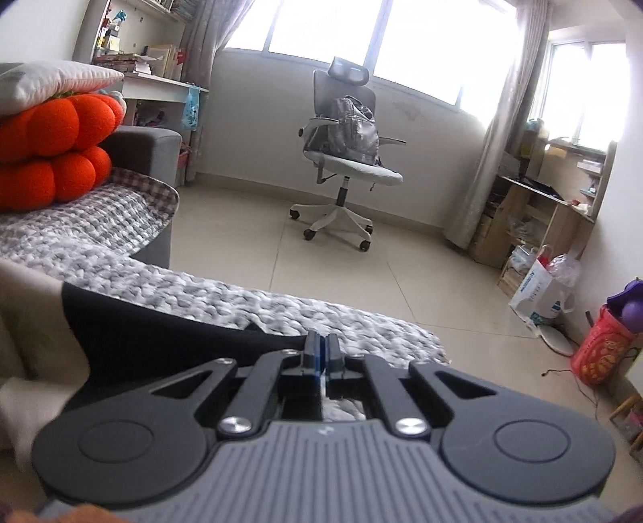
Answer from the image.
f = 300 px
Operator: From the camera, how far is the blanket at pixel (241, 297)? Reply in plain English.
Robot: The camera is separated from the blanket at pixel (241, 297) by 1.1 feet.
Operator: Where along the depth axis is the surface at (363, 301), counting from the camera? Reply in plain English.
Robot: Relative to the camera, the surface at (363, 301) sits at a depth of 3.9 feet.
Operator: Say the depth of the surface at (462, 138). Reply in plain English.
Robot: From the viewpoint of this photo, the surface at (462, 138) is 6.5 feet away.
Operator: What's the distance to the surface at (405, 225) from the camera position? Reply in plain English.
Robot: The camera sees the surface at (405, 225) at a depth of 7.4 feet.
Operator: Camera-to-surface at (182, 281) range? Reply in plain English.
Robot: From the lens, the surface at (182, 281) is about 1.1 feet away.
